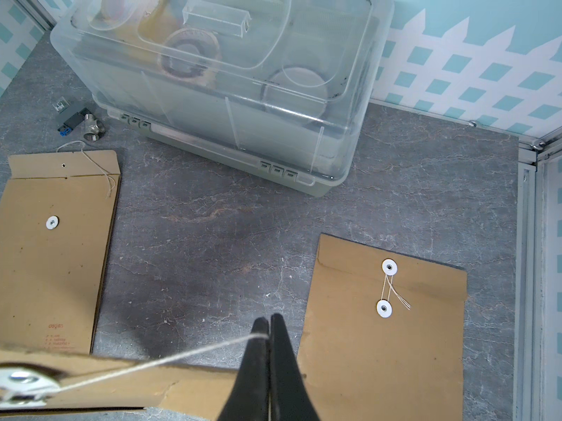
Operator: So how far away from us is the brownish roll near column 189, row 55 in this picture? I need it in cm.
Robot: around 27.4 cm
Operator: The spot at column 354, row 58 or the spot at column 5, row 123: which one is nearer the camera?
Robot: the spot at column 354, row 58
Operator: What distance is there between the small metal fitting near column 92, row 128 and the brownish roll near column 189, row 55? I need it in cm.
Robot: around 34.0 cm
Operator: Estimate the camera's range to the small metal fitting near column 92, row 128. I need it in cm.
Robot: around 46.4 cm
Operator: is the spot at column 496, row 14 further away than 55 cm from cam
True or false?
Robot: false
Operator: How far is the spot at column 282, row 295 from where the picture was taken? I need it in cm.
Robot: around 40.3 cm
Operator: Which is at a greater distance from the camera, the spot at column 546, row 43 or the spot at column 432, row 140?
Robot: the spot at column 432, row 140
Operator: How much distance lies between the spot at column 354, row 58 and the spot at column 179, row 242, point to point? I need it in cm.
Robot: around 38.0 cm
